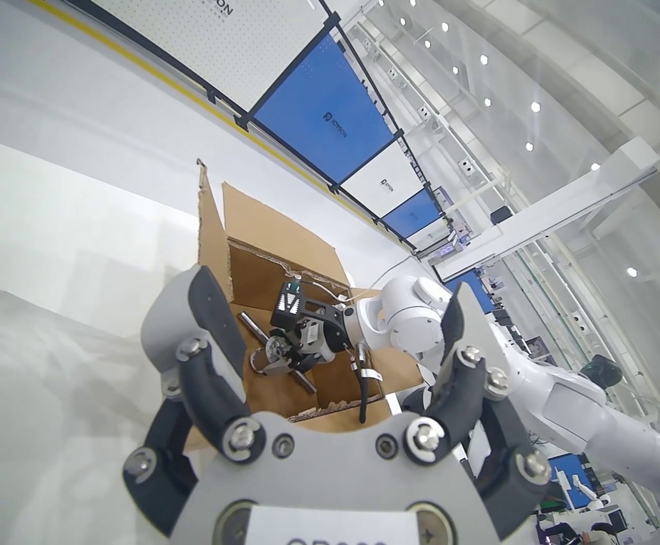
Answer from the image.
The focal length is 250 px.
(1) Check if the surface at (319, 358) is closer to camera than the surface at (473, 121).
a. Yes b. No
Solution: a
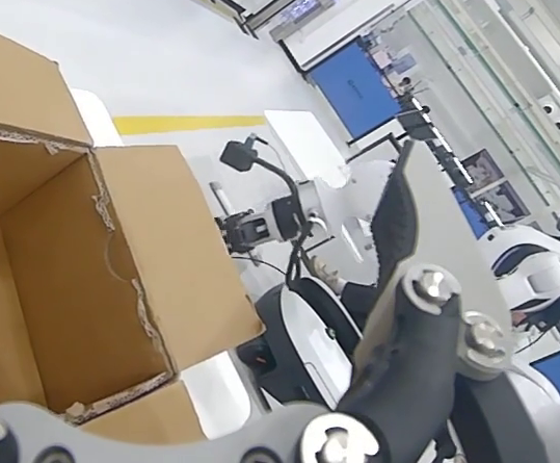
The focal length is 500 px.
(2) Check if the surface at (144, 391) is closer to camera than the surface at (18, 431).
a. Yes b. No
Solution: b
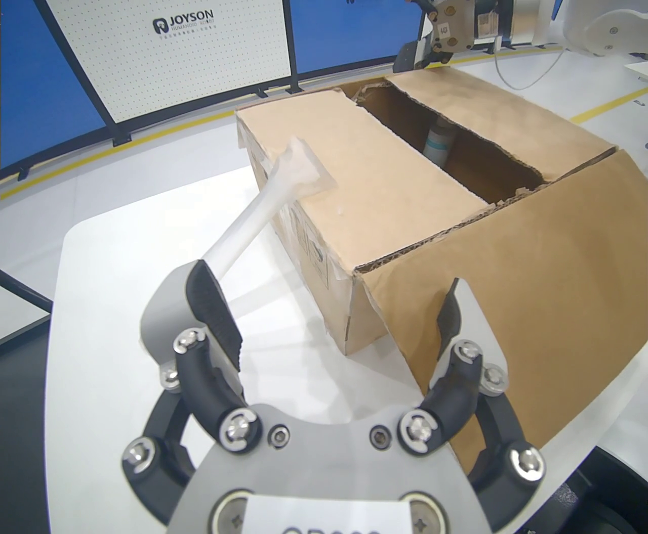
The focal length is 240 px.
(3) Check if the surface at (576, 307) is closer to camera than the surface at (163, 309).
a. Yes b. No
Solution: b
